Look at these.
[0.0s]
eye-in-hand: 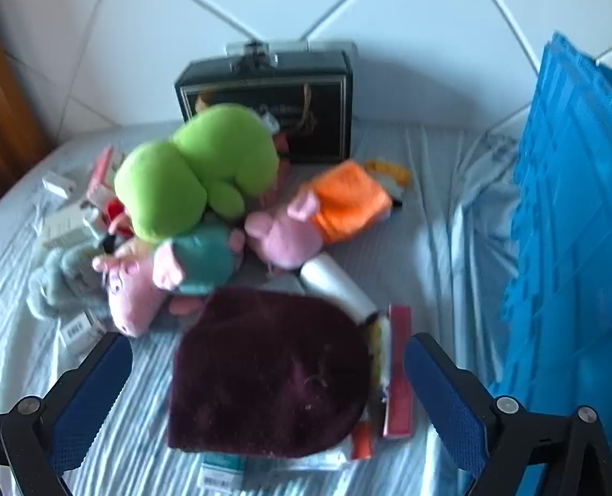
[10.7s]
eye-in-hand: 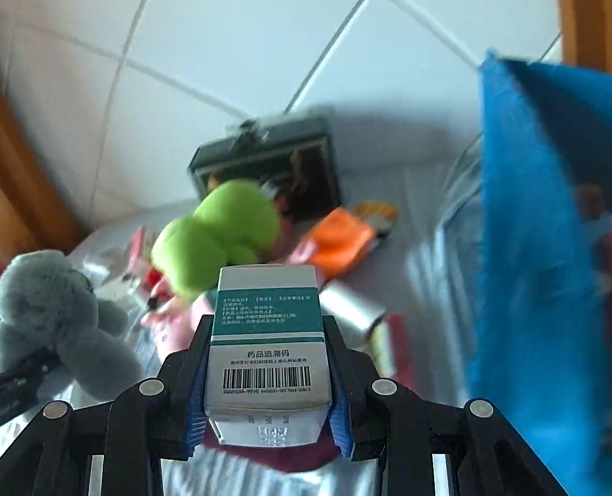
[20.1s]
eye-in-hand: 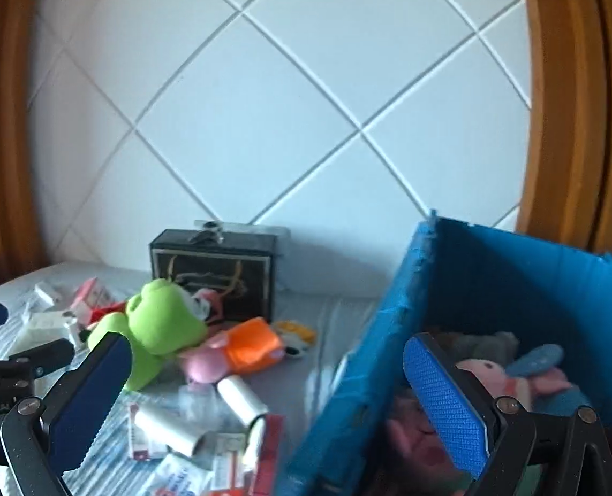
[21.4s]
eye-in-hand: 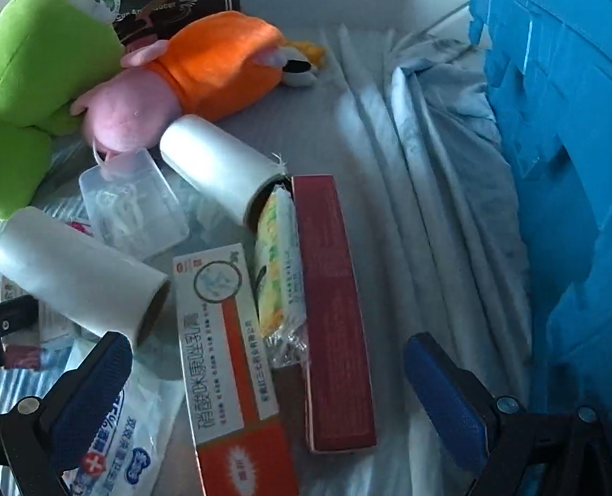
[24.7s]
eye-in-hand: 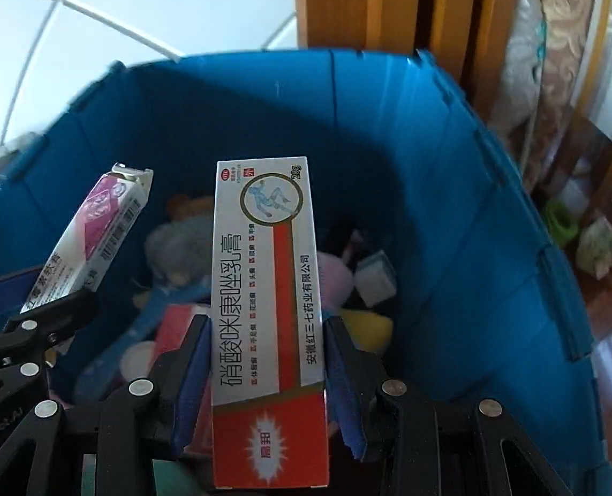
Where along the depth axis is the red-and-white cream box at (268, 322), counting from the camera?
About 11.2 centimetres
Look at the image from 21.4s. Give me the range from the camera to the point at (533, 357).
About 16.0 centimetres
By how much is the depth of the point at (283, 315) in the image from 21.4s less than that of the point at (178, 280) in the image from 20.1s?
54.2 centimetres
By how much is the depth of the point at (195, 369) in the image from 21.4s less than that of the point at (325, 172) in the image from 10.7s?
46.5 centimetres
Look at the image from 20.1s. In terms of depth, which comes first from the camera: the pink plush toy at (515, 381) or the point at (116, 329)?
The pink plush toy at (515, 381)
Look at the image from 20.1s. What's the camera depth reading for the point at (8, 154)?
About 68.4 centimetres
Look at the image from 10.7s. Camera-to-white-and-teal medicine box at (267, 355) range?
About 9.4 centimetres
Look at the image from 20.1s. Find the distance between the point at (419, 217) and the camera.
About 77.8 centimetres
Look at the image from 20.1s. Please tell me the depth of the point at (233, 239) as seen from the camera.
About 70.1 centimetres
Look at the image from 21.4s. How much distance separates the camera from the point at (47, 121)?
About 18.7 centimetres
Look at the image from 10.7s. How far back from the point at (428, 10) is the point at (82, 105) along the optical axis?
About 14.2 centimetres
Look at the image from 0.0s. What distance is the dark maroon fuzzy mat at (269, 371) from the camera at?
About 26.6 centimetres
